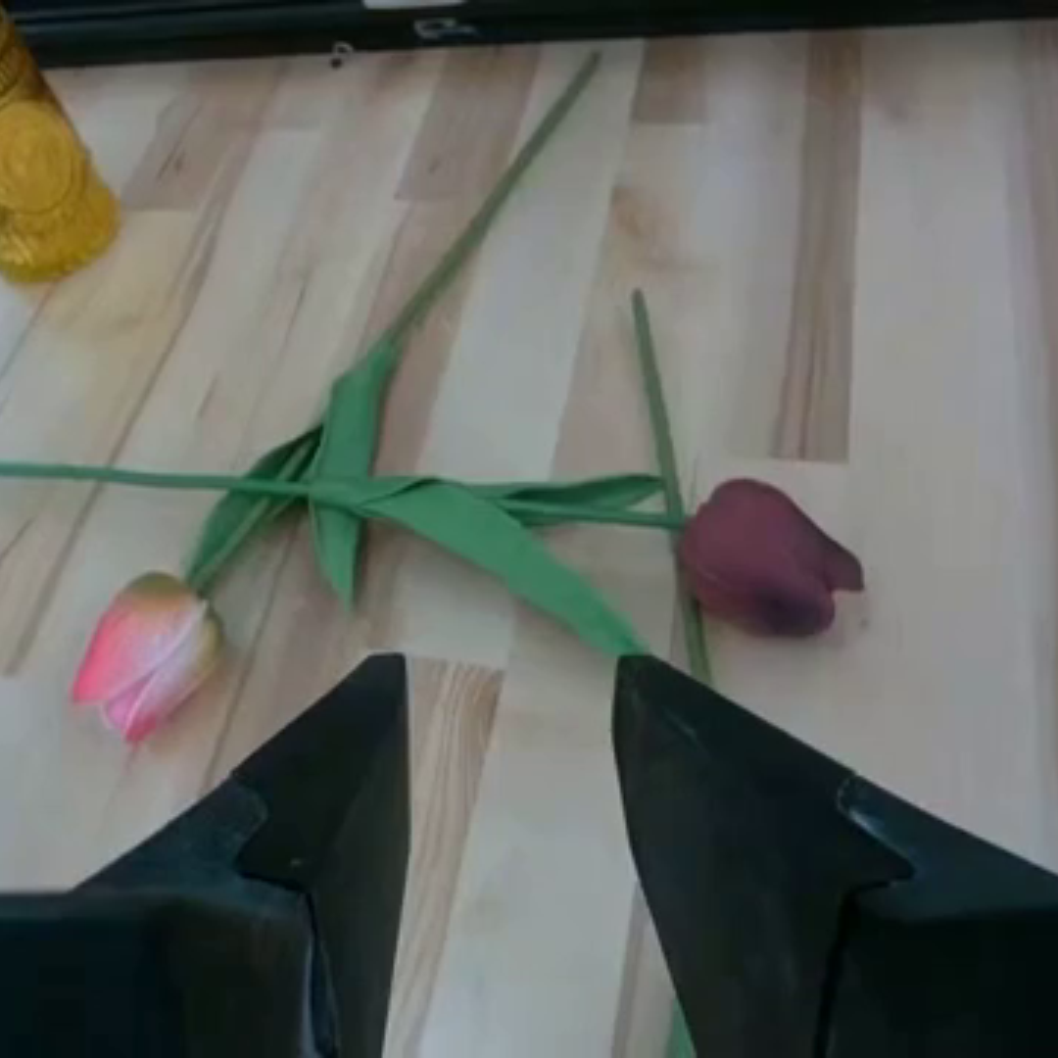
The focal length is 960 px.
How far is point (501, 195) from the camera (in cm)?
37.3
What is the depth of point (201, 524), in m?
0.321
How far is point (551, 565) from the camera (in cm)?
27.2
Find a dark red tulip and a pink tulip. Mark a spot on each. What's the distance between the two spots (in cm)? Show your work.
Dark red tulip: at (768, 559), depth: about 24.2 cm
Pink tulip: at (148, 653), depth: about 26.4 cm
Offset across the image: about 16.7 cm
Depth offset = 26.4 - 24.2 = 2.2 cm
Distance = sqrt(offset across the image^2 + depth offset^2) = sqrt(16.7^2 + 2.2^2) = 16.8 cm
